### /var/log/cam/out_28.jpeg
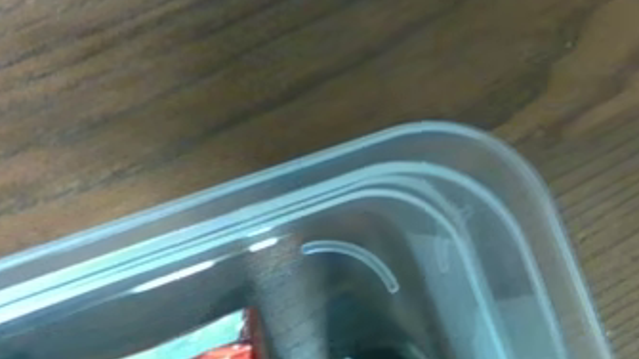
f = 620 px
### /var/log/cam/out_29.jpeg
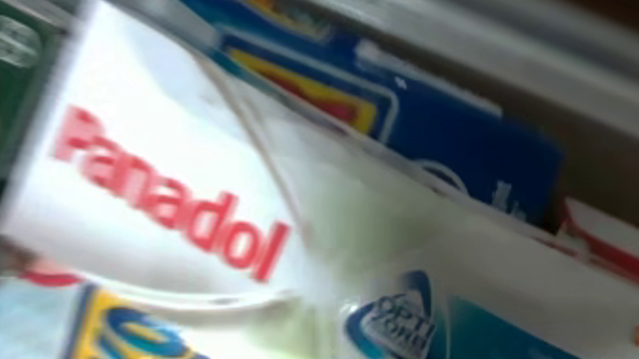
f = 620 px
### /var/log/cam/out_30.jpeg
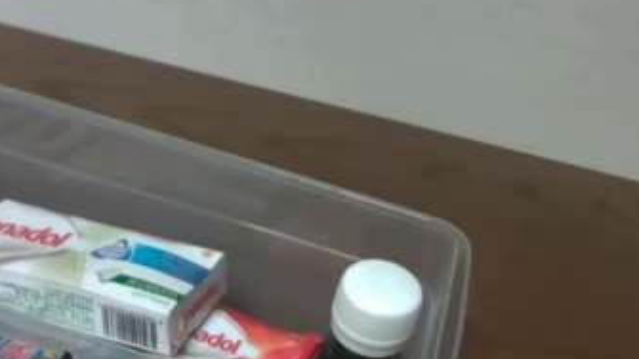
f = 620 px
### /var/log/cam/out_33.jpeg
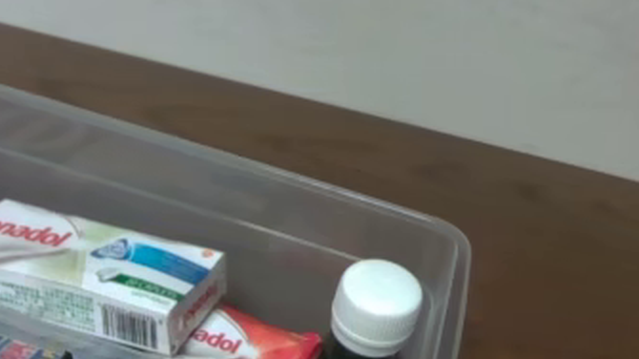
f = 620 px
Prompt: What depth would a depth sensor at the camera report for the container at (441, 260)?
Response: 27.8 centimeters.

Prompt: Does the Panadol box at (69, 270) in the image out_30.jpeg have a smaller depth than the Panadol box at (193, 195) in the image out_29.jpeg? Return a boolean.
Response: False

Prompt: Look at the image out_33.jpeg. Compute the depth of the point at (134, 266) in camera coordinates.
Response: 28.3 centimeters.

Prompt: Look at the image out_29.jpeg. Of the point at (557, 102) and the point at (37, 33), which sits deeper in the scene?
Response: The point at (557, 102).

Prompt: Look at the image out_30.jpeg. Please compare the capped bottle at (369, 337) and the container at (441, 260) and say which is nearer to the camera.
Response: The capped bottle.

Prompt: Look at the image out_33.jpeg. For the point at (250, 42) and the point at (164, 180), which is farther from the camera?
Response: The point at (250, 42).

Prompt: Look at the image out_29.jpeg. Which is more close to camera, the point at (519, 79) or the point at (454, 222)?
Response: The point at (454, 222).

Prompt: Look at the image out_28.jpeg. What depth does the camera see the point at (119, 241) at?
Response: 18.6 centimeters.

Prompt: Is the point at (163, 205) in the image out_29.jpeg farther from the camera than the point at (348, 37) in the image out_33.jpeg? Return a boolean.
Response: False

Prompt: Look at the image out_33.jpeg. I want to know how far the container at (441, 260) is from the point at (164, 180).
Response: 14.3 centimeters.

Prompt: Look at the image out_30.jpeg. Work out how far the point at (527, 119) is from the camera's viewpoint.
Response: 58.0 centimeters.

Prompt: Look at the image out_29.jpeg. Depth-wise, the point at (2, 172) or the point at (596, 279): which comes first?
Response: The point at (596, 279).

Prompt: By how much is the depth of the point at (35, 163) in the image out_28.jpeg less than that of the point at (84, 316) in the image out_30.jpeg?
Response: 8.6 centimeters.

